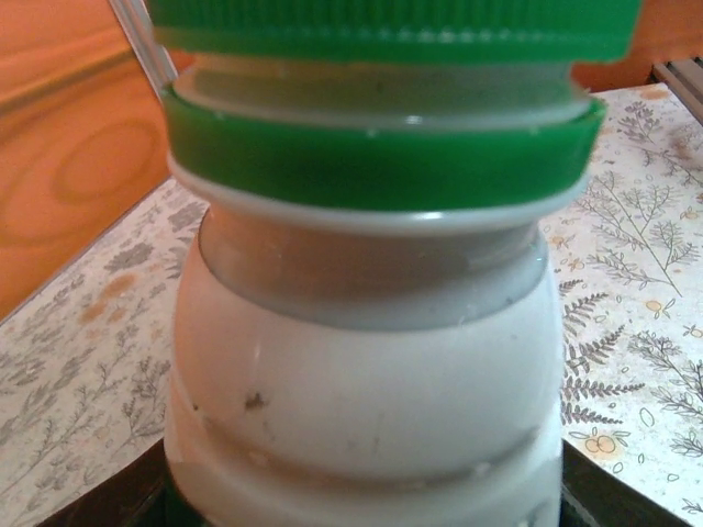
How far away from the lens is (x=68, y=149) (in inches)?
23.52

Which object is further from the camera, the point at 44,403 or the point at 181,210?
the point at 181,210

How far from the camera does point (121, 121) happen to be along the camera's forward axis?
0.677m

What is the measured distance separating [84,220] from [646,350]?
68.1cm

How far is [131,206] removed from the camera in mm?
653

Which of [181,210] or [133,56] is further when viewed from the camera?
[133,56]

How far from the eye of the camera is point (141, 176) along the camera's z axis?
711 mm

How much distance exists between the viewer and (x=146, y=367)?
0.345 meters

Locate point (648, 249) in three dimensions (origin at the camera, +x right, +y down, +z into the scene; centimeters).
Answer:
(21.3, -0.9, 30.5)

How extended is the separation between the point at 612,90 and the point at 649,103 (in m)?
0.064

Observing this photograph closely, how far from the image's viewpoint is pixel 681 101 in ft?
1.510

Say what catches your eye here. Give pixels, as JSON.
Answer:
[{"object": "separate green ring", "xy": [385, 154]}, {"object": "white bottle", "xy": [363, 384]}]

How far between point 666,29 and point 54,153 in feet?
2.656

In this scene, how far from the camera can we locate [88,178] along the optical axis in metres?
0.624

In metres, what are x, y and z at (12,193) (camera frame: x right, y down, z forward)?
(-0.424, -0.086, 0.529)

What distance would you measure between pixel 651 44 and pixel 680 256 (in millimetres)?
400

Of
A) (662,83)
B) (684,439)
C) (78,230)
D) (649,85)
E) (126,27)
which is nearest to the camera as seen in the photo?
(684,439)

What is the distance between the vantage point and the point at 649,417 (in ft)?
0.704
